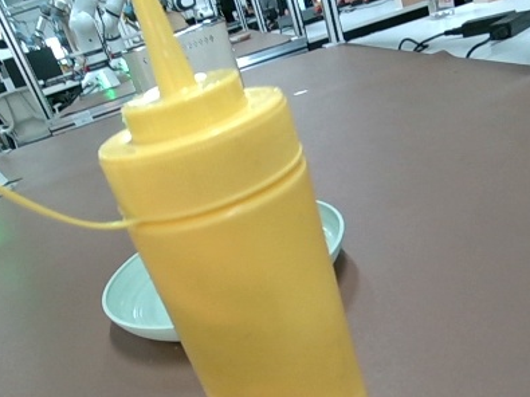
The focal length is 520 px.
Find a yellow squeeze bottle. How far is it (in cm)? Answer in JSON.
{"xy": [207, 166], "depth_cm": 14.1}
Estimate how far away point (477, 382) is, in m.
0.26
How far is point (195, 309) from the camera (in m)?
0.16
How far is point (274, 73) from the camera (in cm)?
149.1
